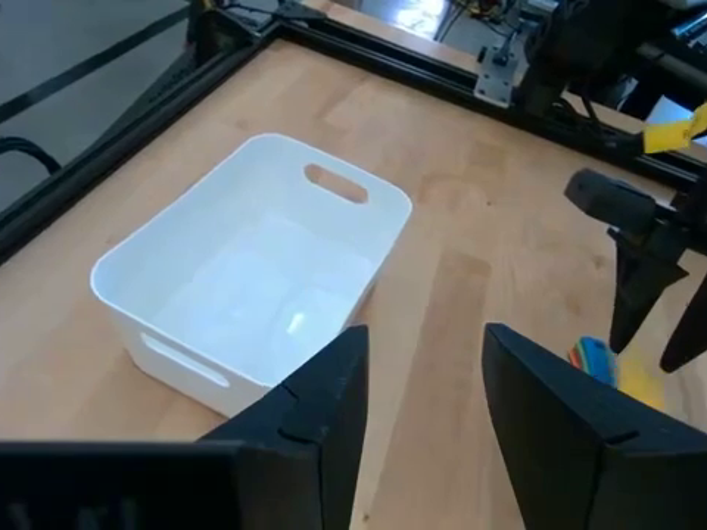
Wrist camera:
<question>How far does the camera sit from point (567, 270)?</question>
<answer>18.7 inches</answer>
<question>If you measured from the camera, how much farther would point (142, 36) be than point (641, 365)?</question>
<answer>73.0 inches</answer>
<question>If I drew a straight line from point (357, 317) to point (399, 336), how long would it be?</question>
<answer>1.5 inches</answer>
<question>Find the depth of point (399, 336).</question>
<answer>15.1 inches</answer>
